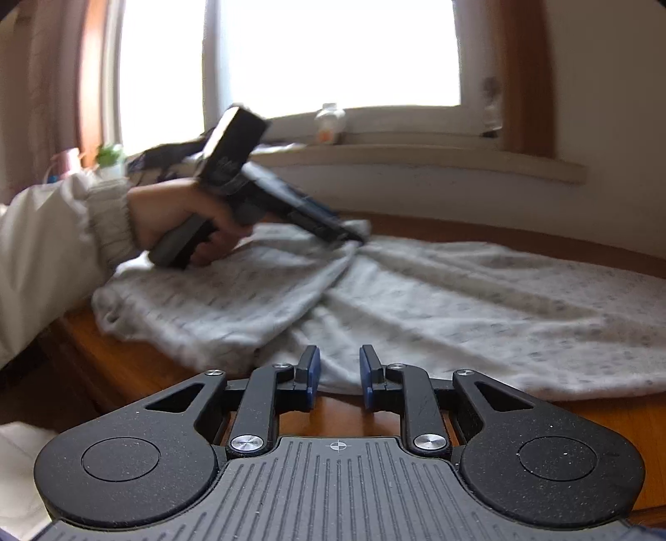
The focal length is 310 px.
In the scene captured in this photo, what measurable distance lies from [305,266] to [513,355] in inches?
7.39

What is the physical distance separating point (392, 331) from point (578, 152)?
0.39 metres

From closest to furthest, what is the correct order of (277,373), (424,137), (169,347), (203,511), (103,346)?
1. (203,511)
2. (277,373)
3. (169,347)
4. (103,346)
5. (424,137)

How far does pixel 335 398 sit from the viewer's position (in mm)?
160

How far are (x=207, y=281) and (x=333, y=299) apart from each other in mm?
114

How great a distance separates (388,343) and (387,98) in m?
0.52

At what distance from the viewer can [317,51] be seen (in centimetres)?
53.4

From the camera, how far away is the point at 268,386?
0.08 m

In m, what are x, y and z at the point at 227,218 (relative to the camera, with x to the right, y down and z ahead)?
(-0.105, -0.057, 0.274)

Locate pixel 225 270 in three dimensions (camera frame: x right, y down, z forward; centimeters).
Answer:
(-10.6, -0.8, 27.6)

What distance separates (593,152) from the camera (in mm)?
308

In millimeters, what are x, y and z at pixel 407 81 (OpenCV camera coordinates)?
(127, -377, 497)

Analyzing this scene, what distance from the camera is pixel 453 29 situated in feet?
1.33

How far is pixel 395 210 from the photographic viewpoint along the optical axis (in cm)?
49.4

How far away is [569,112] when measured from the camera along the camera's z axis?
302mm

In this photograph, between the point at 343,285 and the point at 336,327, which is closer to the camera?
the point at 336,327

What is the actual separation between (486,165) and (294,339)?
13.42 inches

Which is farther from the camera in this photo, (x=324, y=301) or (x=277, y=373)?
(x=324, y=301)

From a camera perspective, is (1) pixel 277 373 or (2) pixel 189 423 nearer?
(2) pixel 189 423

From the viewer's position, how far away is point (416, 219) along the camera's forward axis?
0.48 metres

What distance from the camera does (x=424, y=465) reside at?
0.05m

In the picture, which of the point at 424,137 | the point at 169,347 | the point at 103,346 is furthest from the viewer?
the point at 424,137

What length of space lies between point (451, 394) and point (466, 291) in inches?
7.38
